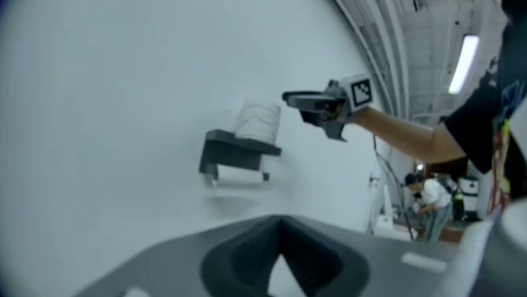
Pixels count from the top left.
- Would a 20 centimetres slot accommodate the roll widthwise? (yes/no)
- yes
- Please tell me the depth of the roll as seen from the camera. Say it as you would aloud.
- thirty centimetres
